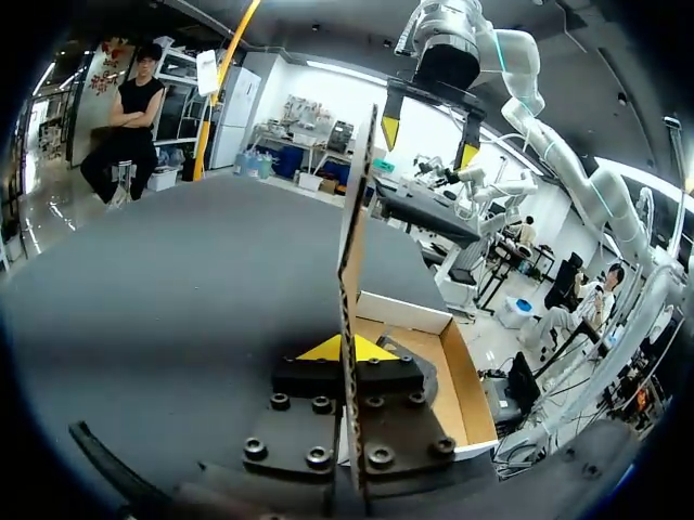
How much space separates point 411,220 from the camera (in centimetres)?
132.1

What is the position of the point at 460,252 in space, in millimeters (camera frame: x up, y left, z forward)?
(14, -991, 1873)

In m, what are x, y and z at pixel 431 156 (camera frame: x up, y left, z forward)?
(2.081, -1.739, 4.326)

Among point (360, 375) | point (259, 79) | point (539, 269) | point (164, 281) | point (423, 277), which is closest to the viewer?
point (360, 375)

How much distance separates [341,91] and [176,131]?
330.2cm

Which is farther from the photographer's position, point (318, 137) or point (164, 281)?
point (318, 137)

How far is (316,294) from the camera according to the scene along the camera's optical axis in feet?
0.997

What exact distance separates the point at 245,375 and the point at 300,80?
538.6 centimetres

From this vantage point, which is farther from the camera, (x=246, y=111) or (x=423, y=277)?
(x=246, y=111)

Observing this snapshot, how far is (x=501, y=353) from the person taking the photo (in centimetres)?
155.6

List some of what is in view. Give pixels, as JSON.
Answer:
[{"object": "lid", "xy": [355, 216]}]

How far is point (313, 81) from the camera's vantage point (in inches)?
150.31

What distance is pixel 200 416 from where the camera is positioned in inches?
4.48

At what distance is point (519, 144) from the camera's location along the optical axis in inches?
146.92

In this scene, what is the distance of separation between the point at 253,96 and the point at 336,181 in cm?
248.3

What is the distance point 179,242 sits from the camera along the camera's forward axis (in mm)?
285

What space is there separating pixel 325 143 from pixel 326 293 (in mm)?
4457

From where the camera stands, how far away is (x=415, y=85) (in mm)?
222
